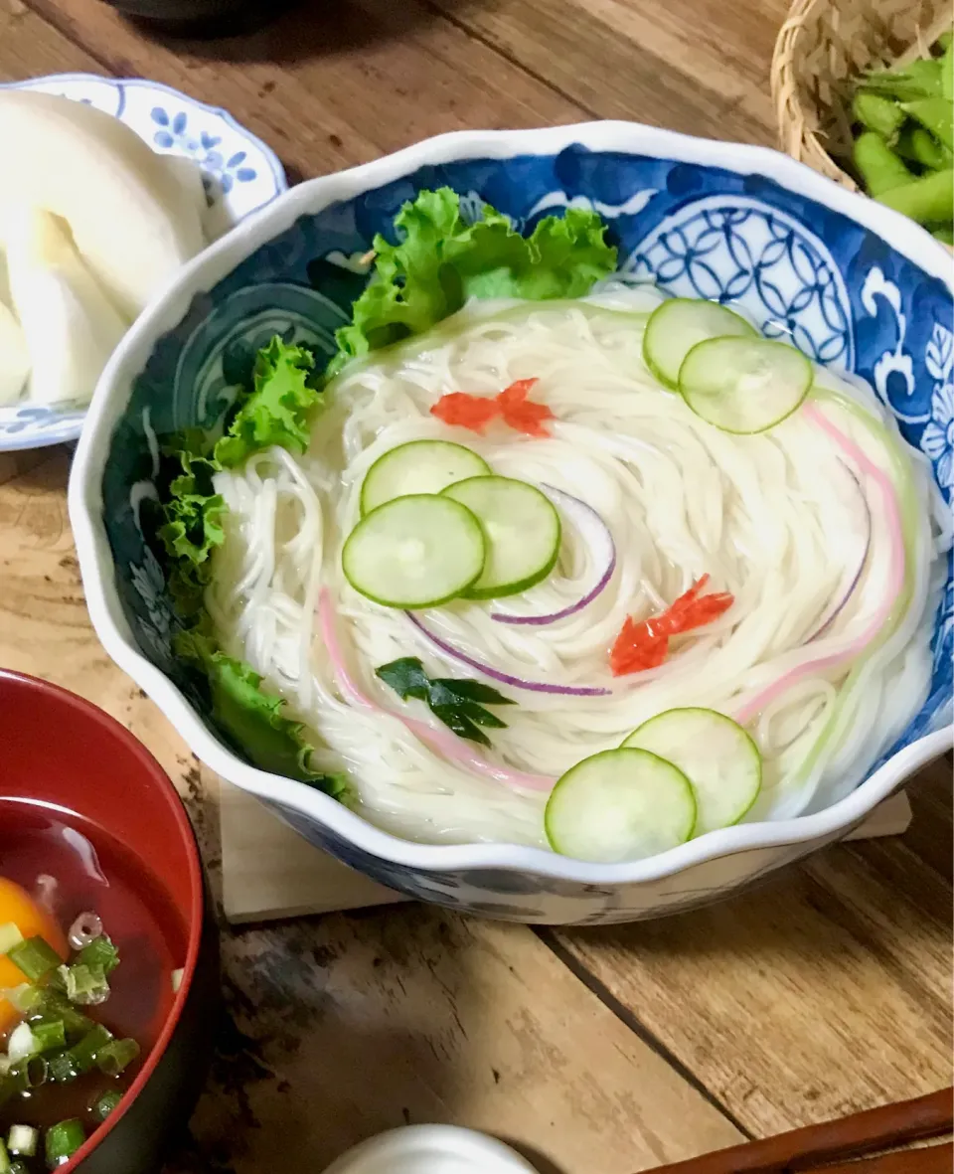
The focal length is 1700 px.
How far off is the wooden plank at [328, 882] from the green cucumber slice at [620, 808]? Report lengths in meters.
0.09
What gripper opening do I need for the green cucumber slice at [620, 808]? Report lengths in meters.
0.04
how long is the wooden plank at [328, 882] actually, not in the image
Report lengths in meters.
0.19
